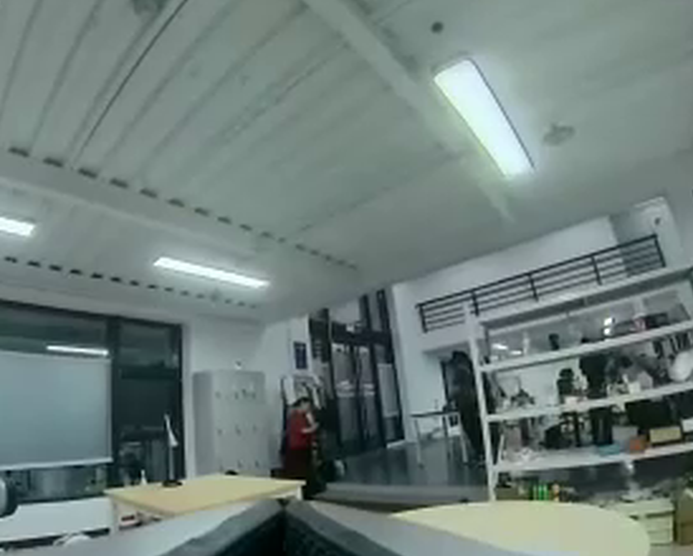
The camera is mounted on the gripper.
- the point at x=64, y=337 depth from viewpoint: 376.1 centimetres
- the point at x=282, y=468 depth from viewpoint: 517.6 centimetres
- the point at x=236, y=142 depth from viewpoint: 238.9 centimetres
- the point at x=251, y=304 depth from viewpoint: 566.7 centimetres
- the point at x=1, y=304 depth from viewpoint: 326.6 centimetres
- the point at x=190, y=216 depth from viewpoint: 301.1 centimetres
